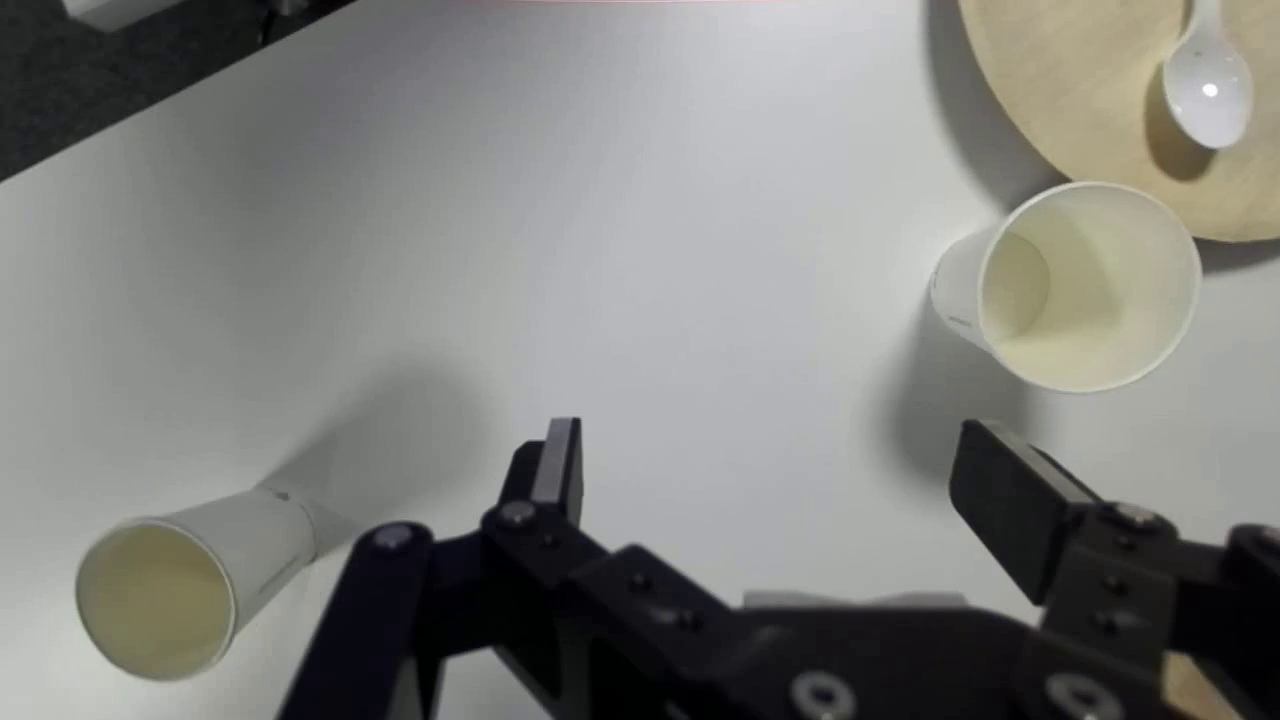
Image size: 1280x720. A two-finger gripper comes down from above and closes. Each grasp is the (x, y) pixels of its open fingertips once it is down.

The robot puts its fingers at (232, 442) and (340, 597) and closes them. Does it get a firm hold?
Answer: No

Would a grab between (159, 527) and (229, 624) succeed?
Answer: No

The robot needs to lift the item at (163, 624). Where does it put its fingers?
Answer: [[139, 498], [249, 652]]

